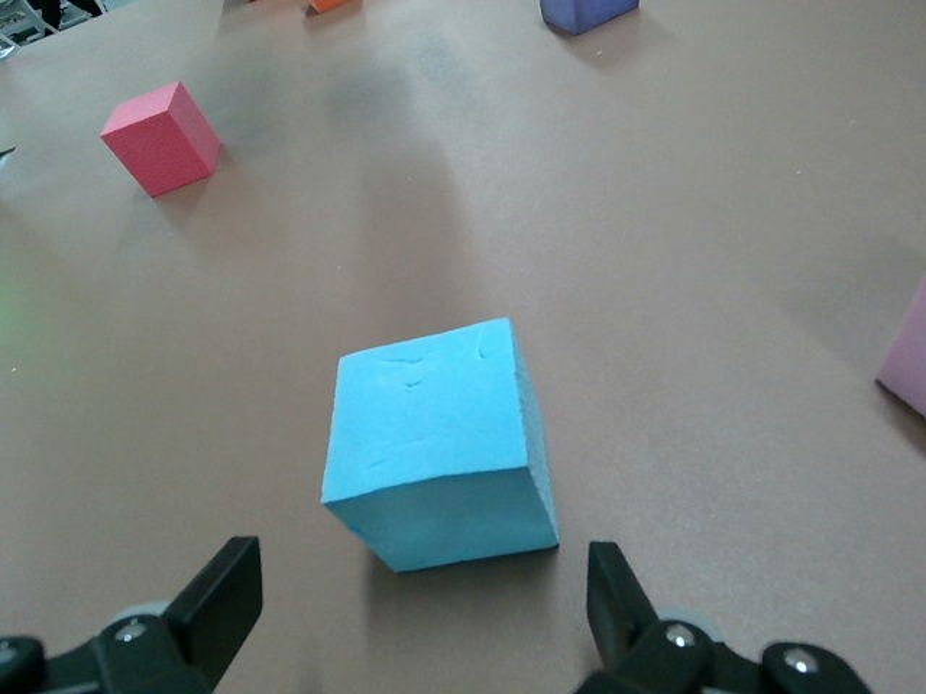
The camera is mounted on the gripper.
The depth of the block seen at (436, 477) is 16 cm.
